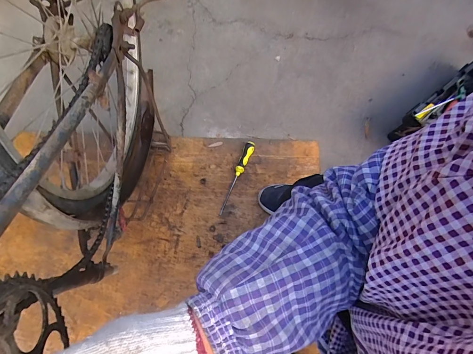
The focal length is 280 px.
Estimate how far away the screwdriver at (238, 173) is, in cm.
86.7
